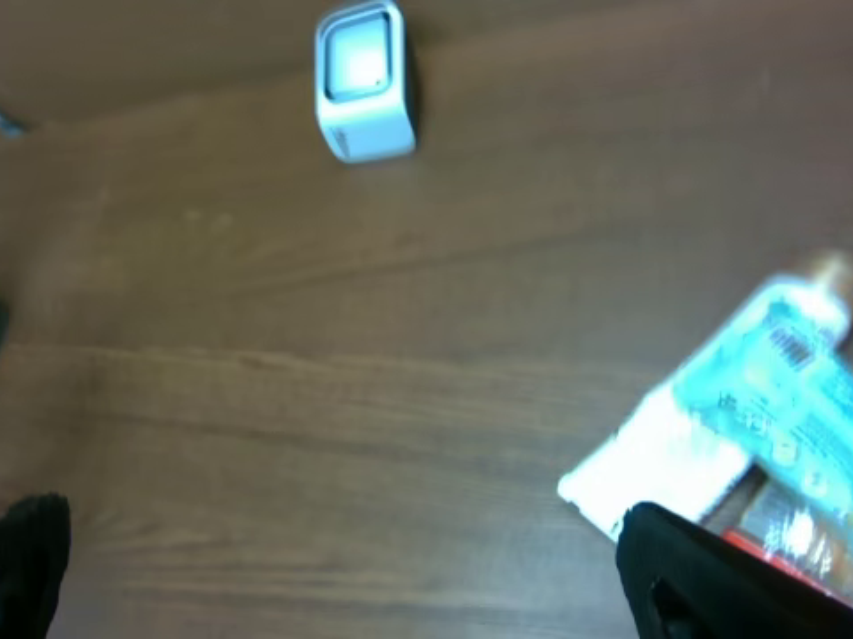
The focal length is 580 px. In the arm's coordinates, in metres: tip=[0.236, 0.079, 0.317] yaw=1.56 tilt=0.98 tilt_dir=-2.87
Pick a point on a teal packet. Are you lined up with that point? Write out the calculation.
Teal packet: at (830, 435)
Spot straight below the gripper: (544, 601)
Gap right in the image ~ 0.156 m
Gap up in the image ~ 0.073 m
Image right, in the arm's axes = (cos(yaw), sin(yaw)) = (cos(1.56), sin(1.56)) = (0.011, 1.000)
Image up, in the arm's axes = (-sin(yaw), cos(yaw)) = (-1.000, 0.011)
Move = gap right * image right + gap up * image up = 0.156 * (0.011, 1.000) + 0.073 * (-1.000, 0.011) = (-0.071, 0.157) m
Target = tip + move = (0.236, 0.079) + (-0.071, 0.157) = (0.165, 0.236) m
Length of the move = sqrt((-0.071)**2 + 0.157**2) = 0.172 m
Lined up (within 0.02 m)? 0.172 >= 0.02, so no
